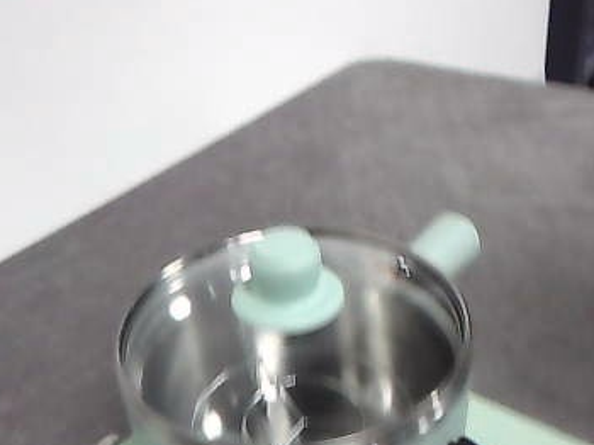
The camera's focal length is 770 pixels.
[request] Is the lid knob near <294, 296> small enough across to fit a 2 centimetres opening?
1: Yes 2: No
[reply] 2
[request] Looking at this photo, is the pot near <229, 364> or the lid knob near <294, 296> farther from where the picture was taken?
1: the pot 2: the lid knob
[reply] 1
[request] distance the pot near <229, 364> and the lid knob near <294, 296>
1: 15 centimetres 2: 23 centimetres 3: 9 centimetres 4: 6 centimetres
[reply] 3
